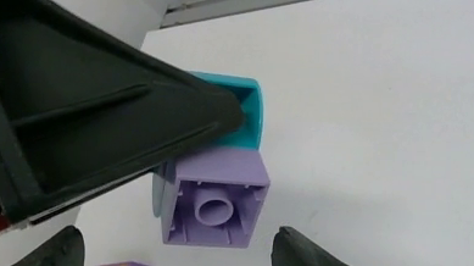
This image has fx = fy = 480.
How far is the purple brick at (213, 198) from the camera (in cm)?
17.5
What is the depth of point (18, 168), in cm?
12.0
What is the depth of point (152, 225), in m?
0.525
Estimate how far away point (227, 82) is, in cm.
18.0
